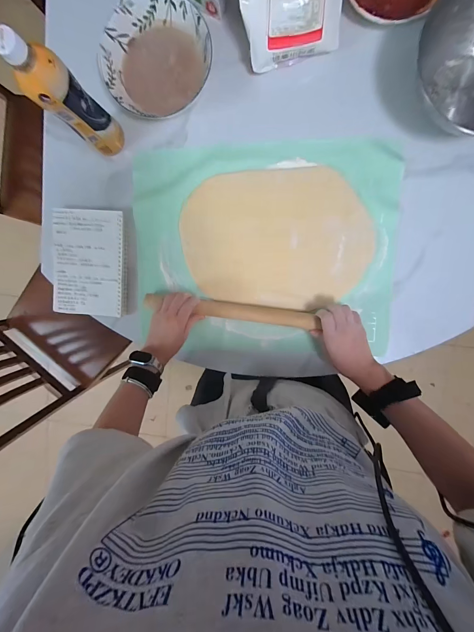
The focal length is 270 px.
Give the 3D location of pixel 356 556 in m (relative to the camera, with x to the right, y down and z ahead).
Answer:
(0.085, 0.171, 0.194)

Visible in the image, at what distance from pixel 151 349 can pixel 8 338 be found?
2.399 ft

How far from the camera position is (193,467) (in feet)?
0.922

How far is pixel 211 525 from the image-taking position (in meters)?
0.210

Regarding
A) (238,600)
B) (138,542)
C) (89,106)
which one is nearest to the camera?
(238,600)

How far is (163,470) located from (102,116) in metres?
0.533

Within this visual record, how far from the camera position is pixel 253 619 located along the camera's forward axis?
0.512ft

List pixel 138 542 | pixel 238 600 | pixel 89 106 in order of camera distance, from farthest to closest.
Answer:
1. pixel 89 106
2. pixel 138 542
3. pixel 238 600

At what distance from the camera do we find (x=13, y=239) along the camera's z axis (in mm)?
1682

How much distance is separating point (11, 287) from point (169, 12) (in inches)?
73.40

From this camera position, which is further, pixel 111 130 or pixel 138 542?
pixel 111 130

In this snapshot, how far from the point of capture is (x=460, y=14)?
0.390m

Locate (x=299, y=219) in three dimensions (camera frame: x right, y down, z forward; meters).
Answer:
(0.113, -0.174, 0.499)

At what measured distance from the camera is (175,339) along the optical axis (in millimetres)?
476

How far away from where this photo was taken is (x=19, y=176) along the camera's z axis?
0.929m

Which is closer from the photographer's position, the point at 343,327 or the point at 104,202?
the point at 343,327

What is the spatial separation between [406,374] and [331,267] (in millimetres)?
903

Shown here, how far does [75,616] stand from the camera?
0.160 metres

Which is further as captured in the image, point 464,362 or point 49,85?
point 464,362

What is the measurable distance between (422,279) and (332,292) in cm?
15.9

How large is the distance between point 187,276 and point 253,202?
0.609ft

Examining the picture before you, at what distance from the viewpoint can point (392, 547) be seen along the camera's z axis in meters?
0.203

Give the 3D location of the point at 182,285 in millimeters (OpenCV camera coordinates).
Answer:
(-107, -60, 539)
